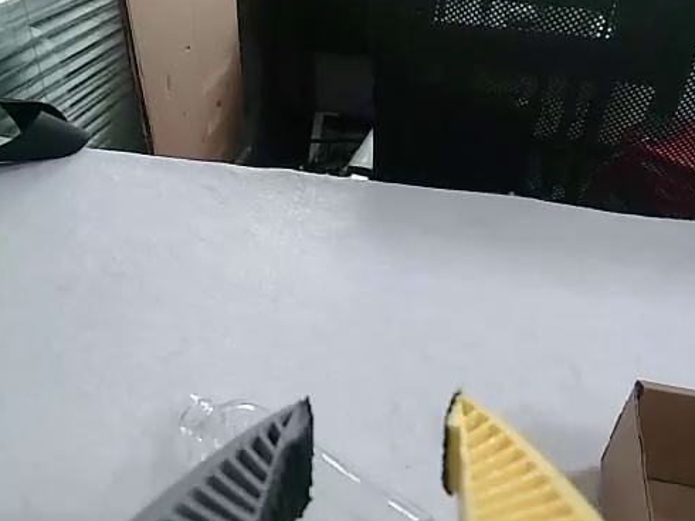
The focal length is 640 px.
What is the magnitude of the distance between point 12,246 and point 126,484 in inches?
7.81

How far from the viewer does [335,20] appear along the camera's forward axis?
1.513 m

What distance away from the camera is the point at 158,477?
26.3 centimetres

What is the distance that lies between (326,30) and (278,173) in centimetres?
115.7

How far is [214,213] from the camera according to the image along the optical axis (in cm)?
43.1

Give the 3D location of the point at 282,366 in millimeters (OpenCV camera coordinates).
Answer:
(-32, 53, 318)

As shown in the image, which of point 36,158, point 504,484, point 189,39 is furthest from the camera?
point 189,39

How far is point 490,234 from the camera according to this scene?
0.428 m

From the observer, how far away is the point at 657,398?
24.6cm

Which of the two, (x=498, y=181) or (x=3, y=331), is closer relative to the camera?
(x=3, y=331)

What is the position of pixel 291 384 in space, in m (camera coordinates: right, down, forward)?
(-0.027, 0.060, 0.309)

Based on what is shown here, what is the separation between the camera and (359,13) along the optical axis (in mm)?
1490

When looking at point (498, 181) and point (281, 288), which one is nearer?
point (281, 288)

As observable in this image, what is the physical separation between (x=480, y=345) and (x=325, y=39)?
1344 mm

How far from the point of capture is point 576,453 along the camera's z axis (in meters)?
0.282

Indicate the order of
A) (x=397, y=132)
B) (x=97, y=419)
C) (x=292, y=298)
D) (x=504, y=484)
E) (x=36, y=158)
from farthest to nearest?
1. (x=397, y=132)
2. (x=36, y=158)
3. (x=292, y=298)
4. (x=97, y=419)
5. (x=504, y=484)

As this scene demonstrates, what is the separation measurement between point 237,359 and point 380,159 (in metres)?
0.357

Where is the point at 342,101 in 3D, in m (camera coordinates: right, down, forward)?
(-0.013, -0.419, 1.702)

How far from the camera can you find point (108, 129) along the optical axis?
35.94 inches

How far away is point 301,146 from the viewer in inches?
68.80

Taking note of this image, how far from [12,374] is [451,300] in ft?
0.756

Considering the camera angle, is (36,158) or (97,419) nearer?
(97,419)
